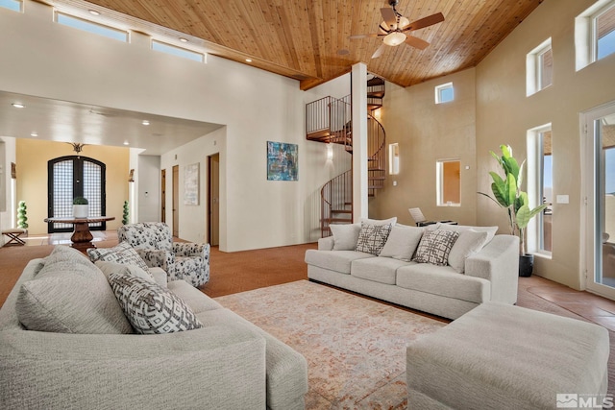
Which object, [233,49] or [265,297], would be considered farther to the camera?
[233,49]

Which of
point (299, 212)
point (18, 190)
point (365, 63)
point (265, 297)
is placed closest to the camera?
point (265, 297)

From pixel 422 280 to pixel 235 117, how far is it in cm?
549

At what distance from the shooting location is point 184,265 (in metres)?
3.79

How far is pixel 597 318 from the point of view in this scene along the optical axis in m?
3.12

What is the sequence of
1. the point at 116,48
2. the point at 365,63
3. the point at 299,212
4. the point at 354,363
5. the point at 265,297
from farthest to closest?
the point at 299,212 → the point at 365,63 → the point at 116,48 → the point at 265,297 → the point at 354,363

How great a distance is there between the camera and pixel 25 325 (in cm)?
112

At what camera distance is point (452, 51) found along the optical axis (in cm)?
641

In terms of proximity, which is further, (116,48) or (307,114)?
(307,114)

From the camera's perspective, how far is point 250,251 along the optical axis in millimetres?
7148

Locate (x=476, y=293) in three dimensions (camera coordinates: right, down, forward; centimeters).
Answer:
(146, 77, 279)

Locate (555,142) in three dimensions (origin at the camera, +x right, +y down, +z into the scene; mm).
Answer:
(3491, -878, 4520)

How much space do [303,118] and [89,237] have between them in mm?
5712

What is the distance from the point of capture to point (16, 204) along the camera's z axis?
1048cm

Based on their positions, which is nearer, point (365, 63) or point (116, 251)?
point (116, 251)

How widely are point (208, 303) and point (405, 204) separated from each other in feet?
23.9

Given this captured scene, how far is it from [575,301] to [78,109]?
794cm

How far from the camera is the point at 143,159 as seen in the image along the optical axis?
1120 centimetres

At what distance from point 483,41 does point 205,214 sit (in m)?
7.07

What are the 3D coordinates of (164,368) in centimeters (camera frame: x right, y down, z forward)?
(-48, 55, 109)

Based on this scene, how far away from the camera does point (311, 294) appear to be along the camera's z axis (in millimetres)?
3844

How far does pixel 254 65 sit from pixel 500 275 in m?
6.46

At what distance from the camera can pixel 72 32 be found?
5176 mm
